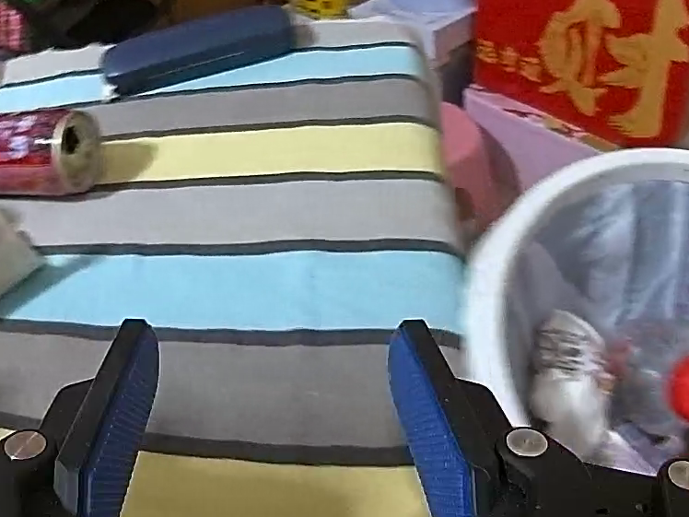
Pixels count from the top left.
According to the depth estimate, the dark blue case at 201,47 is 39.8 cm from the camera.
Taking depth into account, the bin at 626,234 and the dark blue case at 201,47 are 30.8 cm apart.
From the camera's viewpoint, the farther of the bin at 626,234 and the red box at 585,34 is the red box.
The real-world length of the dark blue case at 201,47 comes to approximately 14.3 cm.
